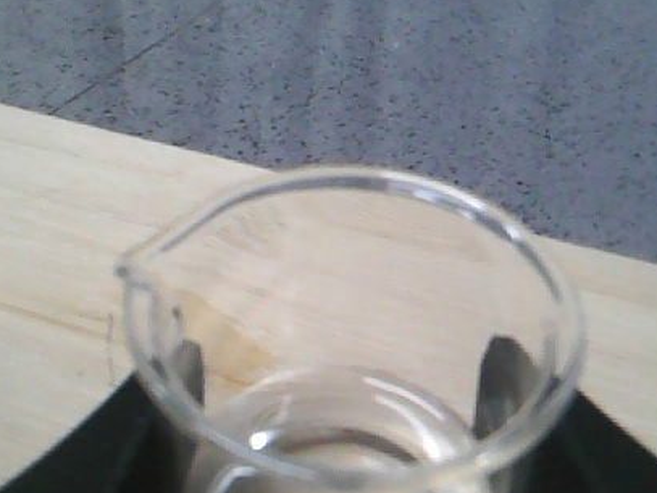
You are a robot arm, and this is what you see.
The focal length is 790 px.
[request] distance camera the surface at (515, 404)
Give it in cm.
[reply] The surface at (515, 404) sits about 10.1 centimeters away.
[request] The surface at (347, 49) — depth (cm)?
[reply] I'd estimate 32.8 centimeters.
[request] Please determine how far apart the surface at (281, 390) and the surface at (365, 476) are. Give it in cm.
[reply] Estimated: 5.7 centimeters.
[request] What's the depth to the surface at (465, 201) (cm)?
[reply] Somewhere near 12.0 centimeters.
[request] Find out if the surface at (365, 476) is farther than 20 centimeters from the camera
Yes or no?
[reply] No
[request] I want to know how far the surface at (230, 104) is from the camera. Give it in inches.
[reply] The camera is 11.2 inches from the surface at (230, 104).
